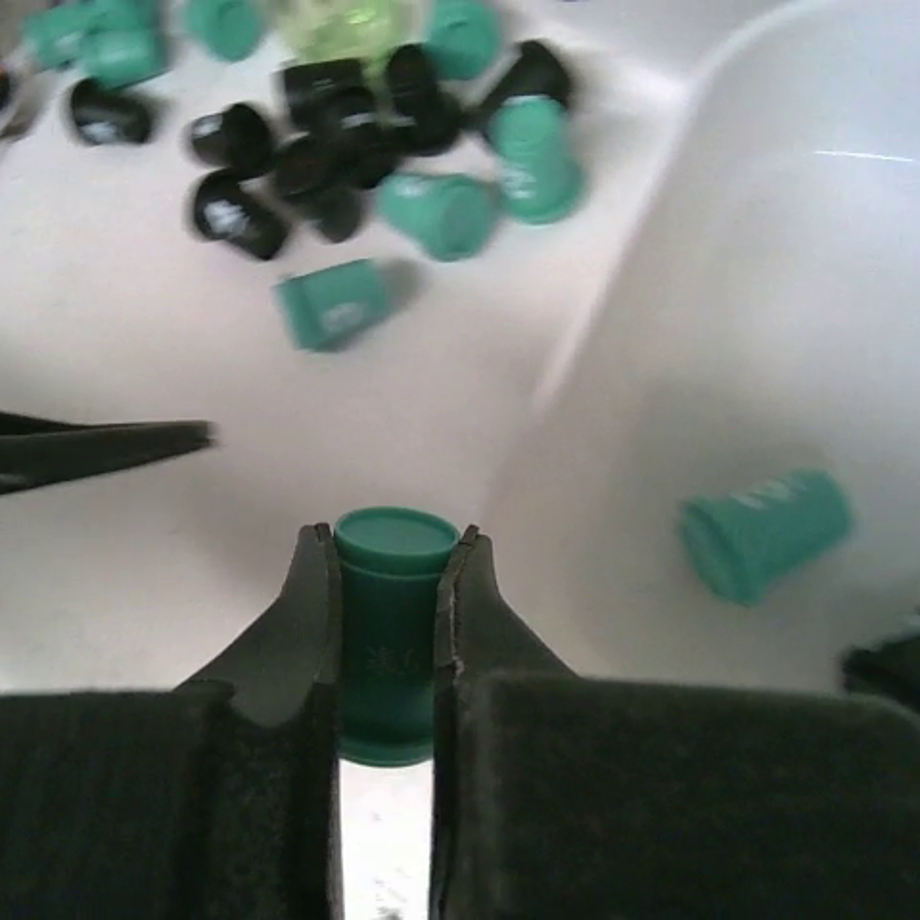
If the white storage basket at pixel x=813, y=288 were slid sideways to the nearer side edge of the photo, which edge would it reach, right or left? right
Which way should the white storage basket at pixel x=813, y=288 slide to reach the nearer side edge of the photo, right or left? right
